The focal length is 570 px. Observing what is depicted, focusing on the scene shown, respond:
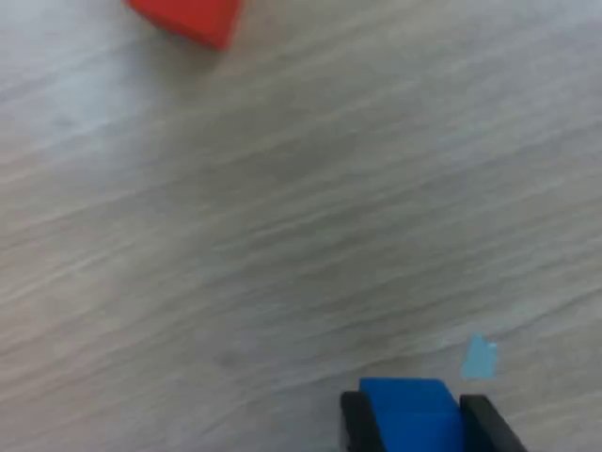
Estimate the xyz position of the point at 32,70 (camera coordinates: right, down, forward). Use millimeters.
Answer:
(-87, -51, 188)

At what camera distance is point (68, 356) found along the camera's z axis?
206mm

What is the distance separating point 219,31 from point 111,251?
0.084m

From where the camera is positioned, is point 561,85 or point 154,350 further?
point 154,350

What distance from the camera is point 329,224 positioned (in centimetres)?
19.3

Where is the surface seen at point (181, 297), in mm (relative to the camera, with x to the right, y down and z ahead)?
(-41, 24, 200)

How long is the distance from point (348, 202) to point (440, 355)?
62mm

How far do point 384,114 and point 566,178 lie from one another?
0.204ft

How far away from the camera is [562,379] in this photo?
0.199 m

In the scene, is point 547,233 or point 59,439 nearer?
point 547,233

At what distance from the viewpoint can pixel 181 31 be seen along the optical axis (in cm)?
17.4

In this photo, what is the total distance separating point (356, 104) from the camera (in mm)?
186

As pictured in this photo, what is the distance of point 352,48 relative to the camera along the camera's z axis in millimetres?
183

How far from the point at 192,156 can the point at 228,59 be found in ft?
0.109

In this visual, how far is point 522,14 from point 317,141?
0.073 meters

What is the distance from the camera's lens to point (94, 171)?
193mm

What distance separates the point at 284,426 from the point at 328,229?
7.4 centimetres

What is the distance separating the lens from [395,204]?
0.191 meters

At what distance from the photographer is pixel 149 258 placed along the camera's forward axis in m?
0.198

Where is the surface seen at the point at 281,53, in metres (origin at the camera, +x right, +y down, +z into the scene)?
(-0.006, -0.056, 0.184)
